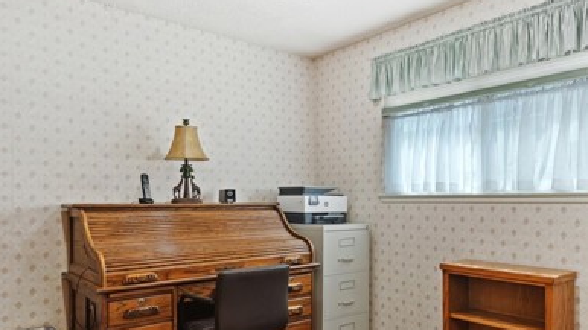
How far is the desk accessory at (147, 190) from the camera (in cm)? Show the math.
Edges: (146, 173), (146, 204)
Physical size ≈ 19.2 cm
Size in pixels = 204 − 173 = 31 px
Focal length ≈ 430 px
Depth = focal length × physical size ÷ size in pixels = 430 × 19.2 ÷ 31 = 266.3 cm
